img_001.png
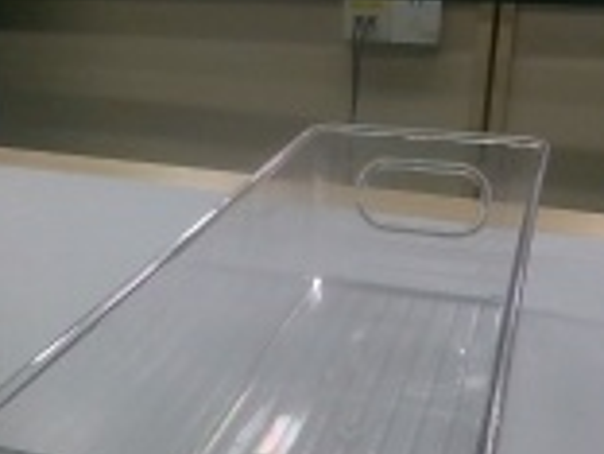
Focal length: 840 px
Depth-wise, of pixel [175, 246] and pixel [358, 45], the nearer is pixel [175, 246].
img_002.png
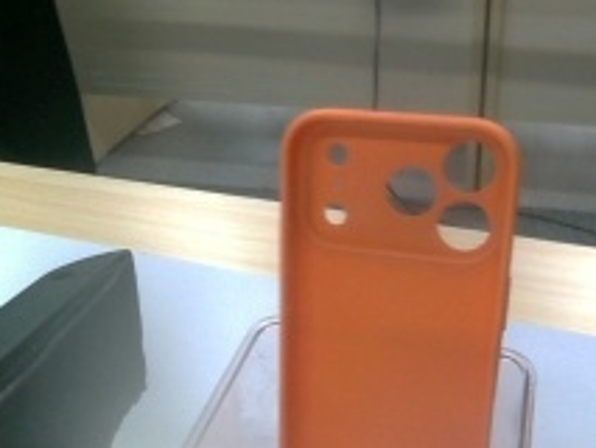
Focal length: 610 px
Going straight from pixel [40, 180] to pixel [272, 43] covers 1.03 m.
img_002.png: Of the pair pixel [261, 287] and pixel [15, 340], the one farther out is pixel [261, 287].
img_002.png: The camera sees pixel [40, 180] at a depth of 0.53 m.
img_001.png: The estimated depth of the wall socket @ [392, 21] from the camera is 1.52 m.
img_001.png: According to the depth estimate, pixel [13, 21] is 1.74 m from the camera.
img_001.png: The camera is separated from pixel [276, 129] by 1.65 m.
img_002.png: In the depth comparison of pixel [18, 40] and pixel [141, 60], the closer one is pixel [18, 40].
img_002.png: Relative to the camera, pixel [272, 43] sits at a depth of 1.47 m.
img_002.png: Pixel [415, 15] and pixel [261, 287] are 1.12 m apart.
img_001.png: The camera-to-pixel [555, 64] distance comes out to 1.49 m.
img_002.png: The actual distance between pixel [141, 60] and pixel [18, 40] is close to 0.38 m.
